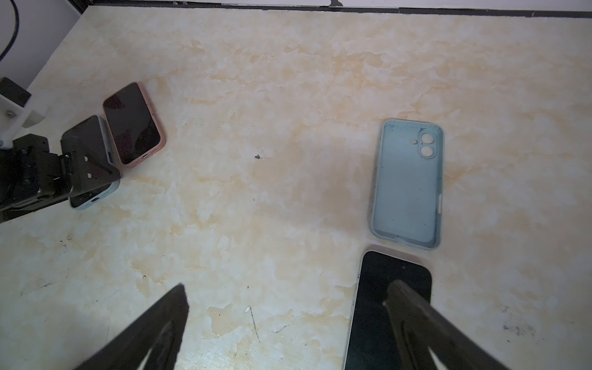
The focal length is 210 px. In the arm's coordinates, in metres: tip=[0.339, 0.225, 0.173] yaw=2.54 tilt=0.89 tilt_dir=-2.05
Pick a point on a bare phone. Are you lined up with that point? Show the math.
Bare phone: at (374, 281)
Spot straight below the gripper: (310, 284)
Error right in the picture ≈ 0.069 m
Error up in the picture ≈ 0.004 m
Picture right, in the arm's axes = (cos(yaw), sin(yaw)) = (cos(2.54), sin(2.54)) = (-0.824, 0.566)
Picture up, in the arm's axes = (-sin(yaw), cos(yaw)) = (-0.566, -0.824)
Move = error right · picture right + error up · picture up = 0.069 · (-0.824, 0.566) + 0.004 · (-0.566, -0.824) = (-0.059, 0.036) m
Goal = tip + move = (0.339, 0.225) + (-0.059, 0.036) = (0.280, 0.261) m
Length of the move = √((-0.059)² + 0.036²) = 0.069 m
Lined up (within 0.02 m)? 0.069 ≥ 0.02, so no
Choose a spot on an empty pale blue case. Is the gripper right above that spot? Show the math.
Empty pale blue case: at (406, 185)
Spot straight below the gripper: (310, 284)
Error right in the picture ≈ 0.124 m
Error up in the picture ≈ 0.106 m
Picture right, in the arm's axes = (cos(yaw), sin(yaw)) = (cos(2.54), sin(2.54)) = (-0.824, 0.566)
Picture up, in the arm's axes = (-sin(yaw), cos(yaw)) = (-0.566, -0.824)
Move = error right · picture right + error up · picture up = 0.124 · (-0.824, 0.566) + 0.106 · (-0.566, -0.824) = (-0.162, -0.017) m
Goal = tip + move = (0.339, 0.225) + (-0.162, -0.017) = (0.177, 0.208) m
Length of the move = √((-0.162)² + (-0.017)²) = 0.163 m
Lined up (within 0.02 m)? 0.163 ≥ 0.02, so no
